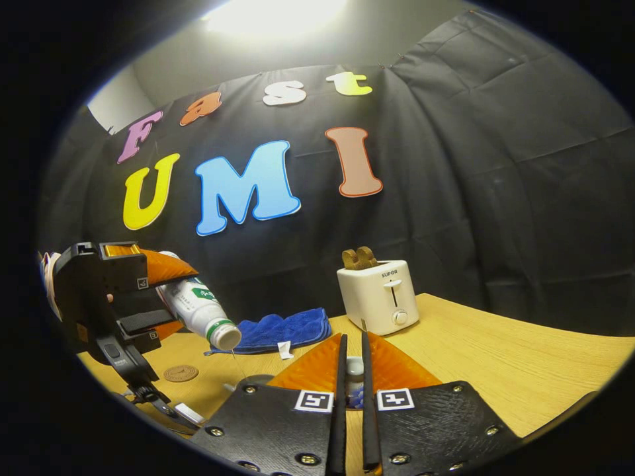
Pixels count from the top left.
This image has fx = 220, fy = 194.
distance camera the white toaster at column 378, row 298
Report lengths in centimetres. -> The white toaster at column 378, row 298 has a depth from the camera of 40.0 cm.
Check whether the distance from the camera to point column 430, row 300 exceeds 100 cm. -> no
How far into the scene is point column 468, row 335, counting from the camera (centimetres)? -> The distance between the lens and point column 468, row 335 is 26.4 cm.
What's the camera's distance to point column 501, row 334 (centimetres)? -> Along the camera's viewing axis, point column 501, row 334 is 21.2 cm out.
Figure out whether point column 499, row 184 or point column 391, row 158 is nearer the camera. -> Checking point column 391, row 158 against point column 499, row 184, the one with less depth is point column 499, row 184.
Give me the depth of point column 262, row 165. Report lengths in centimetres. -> The camera sees point column 262, row 165 at a depth of 72.1 cm.
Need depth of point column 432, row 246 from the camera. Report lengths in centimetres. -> Point column 432, row 246 is at a depth of 66.5 cm.
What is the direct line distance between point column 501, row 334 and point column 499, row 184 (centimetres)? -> Point column 499, row 184 lies at a distance from point column 501, row 334 of about 46.0 cm.
